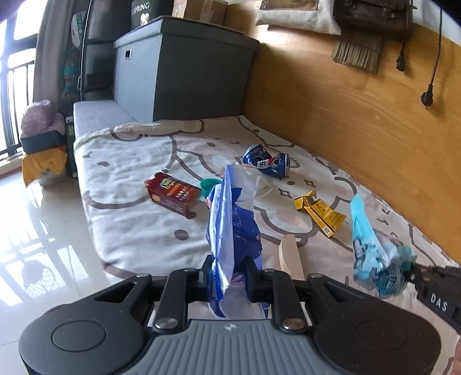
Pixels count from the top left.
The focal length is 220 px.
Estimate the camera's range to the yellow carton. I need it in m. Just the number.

0.355

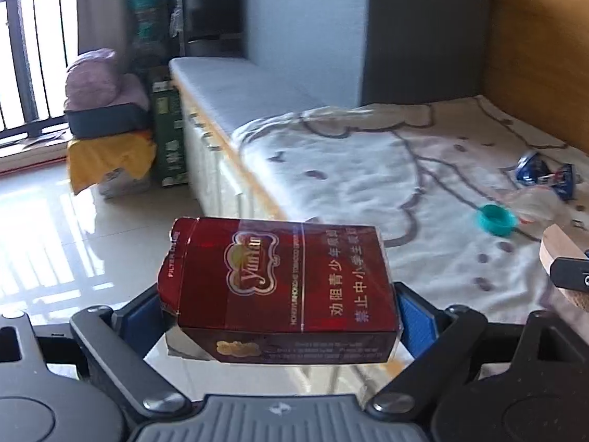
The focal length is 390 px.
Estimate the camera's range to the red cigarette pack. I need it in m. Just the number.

0.123

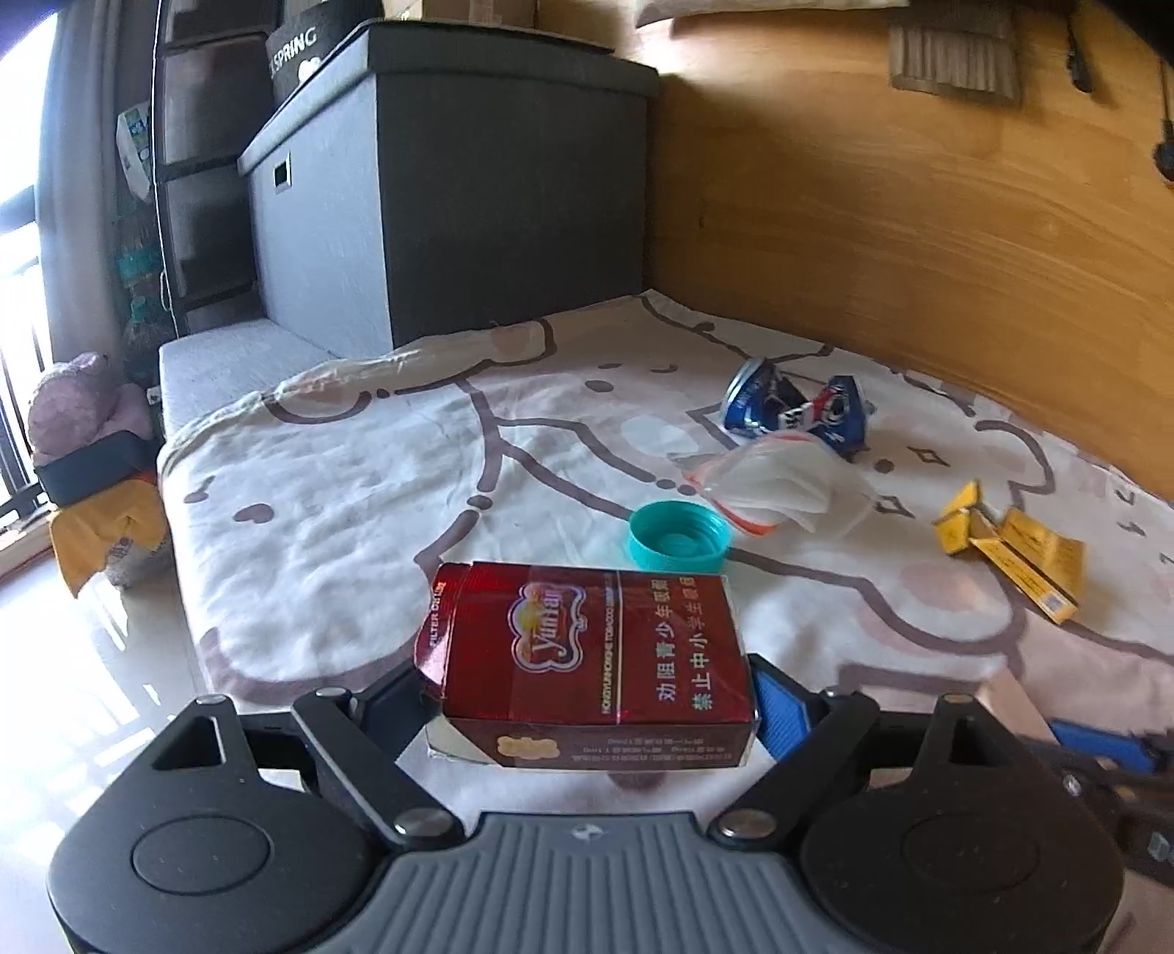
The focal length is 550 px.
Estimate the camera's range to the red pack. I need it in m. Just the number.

0.124

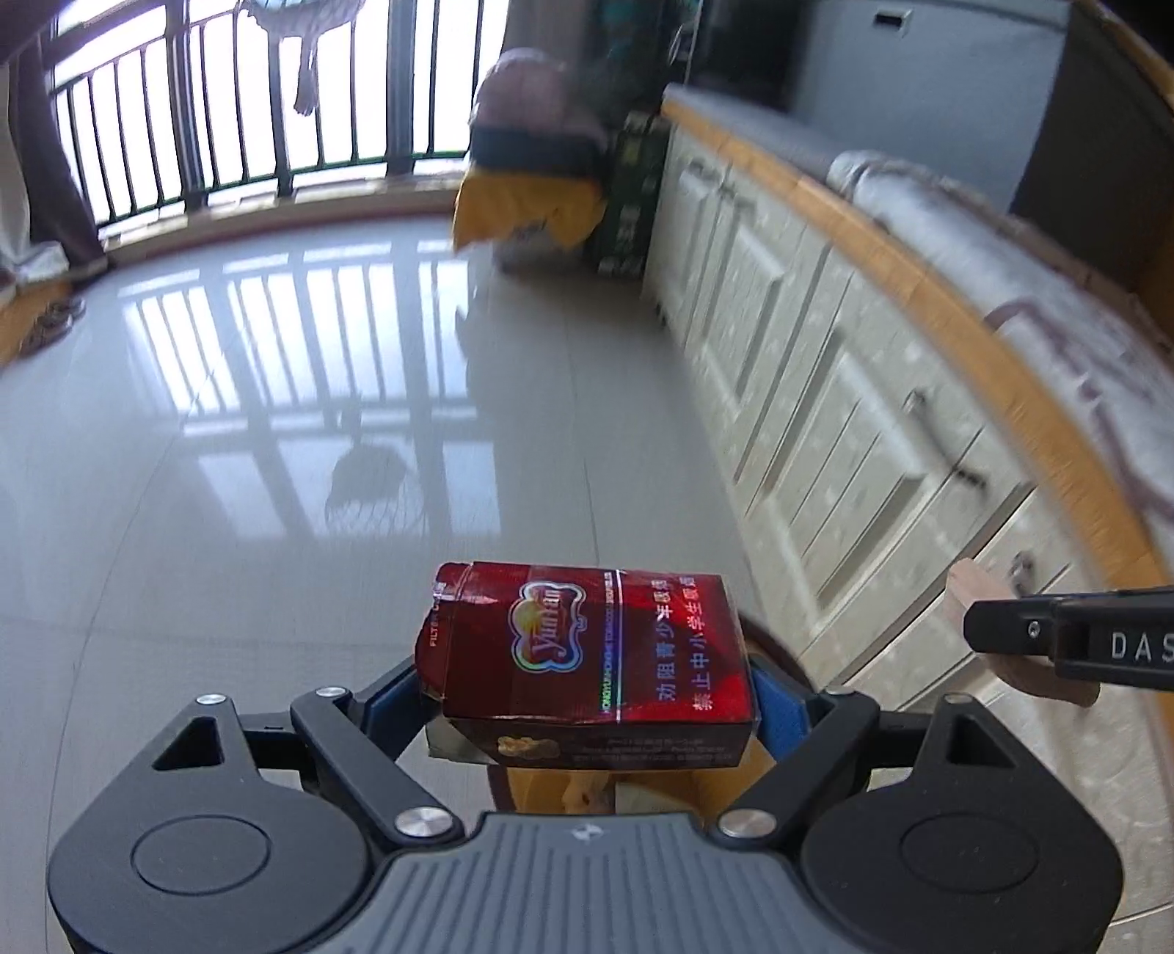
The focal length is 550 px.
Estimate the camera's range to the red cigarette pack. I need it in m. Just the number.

0.126

